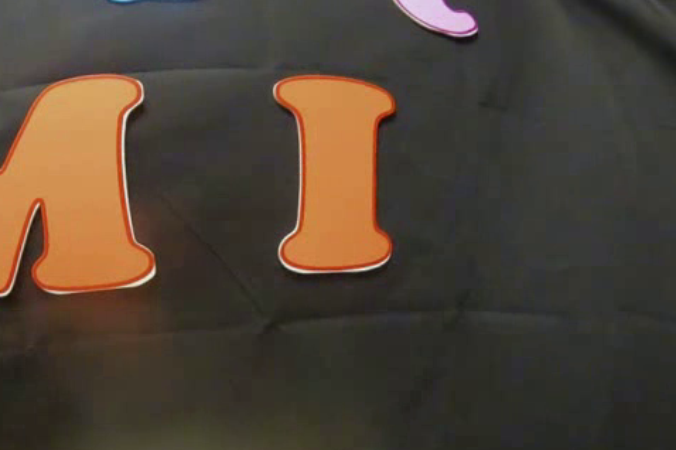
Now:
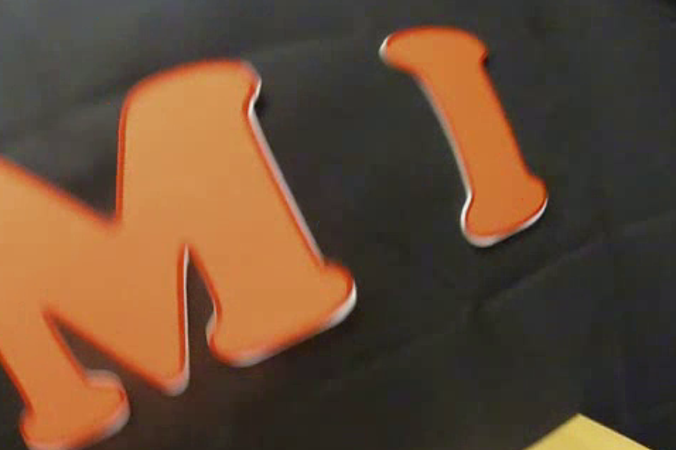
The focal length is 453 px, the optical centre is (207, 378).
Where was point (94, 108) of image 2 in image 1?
[27, 89]
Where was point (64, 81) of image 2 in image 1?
[19, 63]
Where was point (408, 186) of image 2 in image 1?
[236, 203]
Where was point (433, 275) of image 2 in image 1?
[235, 282]
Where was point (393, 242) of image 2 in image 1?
[202, 242]
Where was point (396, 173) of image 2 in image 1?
[231, 190]
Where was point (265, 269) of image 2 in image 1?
[88, 233]
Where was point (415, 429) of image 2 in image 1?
[176, 398]
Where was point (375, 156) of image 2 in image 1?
[218, 173]
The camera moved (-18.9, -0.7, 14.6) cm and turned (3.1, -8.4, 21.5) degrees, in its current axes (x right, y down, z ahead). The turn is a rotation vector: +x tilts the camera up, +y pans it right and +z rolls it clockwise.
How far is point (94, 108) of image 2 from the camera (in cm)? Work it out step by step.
In image 1: (27, 89)
Lens distortion: too large to triangulate
Estimated depth ≈ 34.3 cm
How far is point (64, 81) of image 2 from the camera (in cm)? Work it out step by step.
In image 1: (19, 63)
Lens distortion: too large to triangulate
Estimated depth ≈ 32.9 cm
